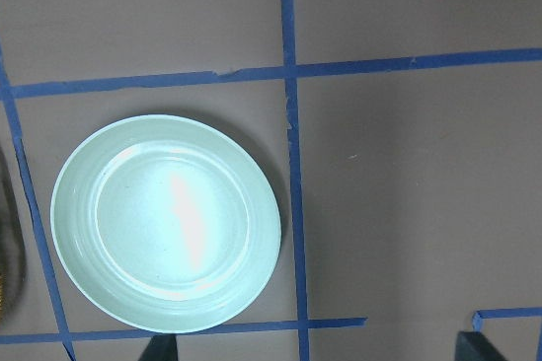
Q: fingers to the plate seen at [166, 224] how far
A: 28.3 centimetres
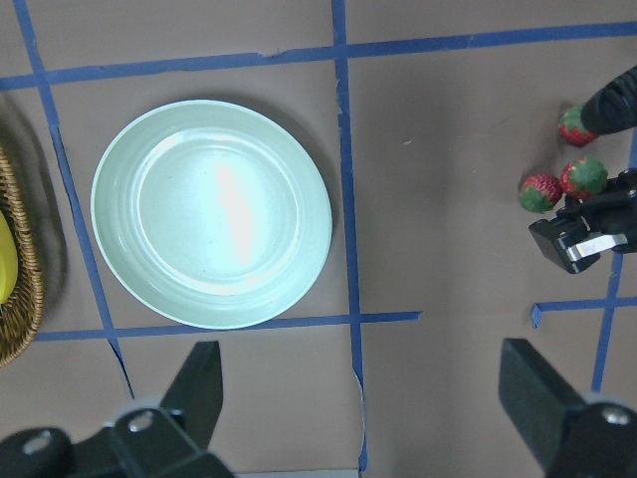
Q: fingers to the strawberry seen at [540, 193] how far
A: 27.0 centimetres
